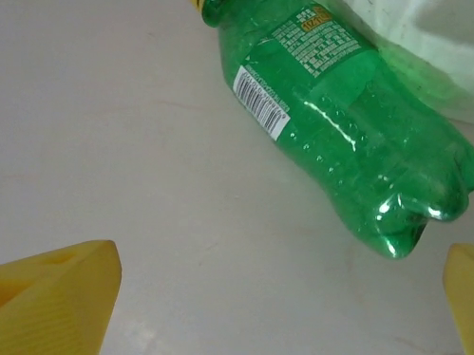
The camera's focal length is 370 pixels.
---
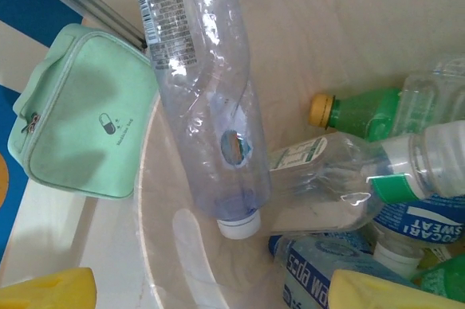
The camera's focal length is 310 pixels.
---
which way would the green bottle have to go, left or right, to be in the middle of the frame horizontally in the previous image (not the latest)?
Left.
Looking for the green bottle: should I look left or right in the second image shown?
Right.
